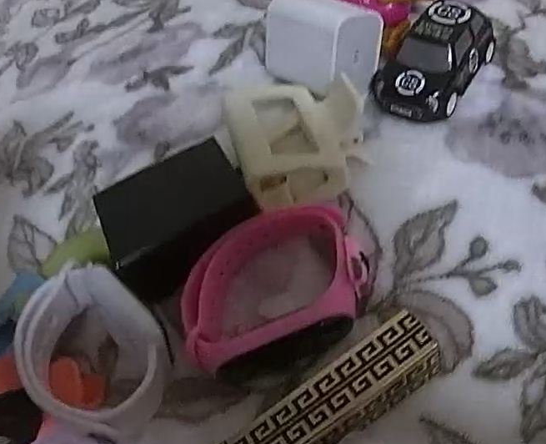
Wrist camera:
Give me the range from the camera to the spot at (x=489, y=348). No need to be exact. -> 144 mm.
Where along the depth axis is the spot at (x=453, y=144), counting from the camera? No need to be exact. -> 192 mm.
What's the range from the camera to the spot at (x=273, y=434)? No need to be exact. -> 128 mm.
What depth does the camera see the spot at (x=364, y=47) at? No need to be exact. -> 203 mm.
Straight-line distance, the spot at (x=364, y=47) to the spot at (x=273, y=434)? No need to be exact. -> 154 mm.
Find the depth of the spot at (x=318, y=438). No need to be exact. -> 127 mm.
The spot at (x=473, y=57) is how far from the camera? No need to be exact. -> 202 mm.
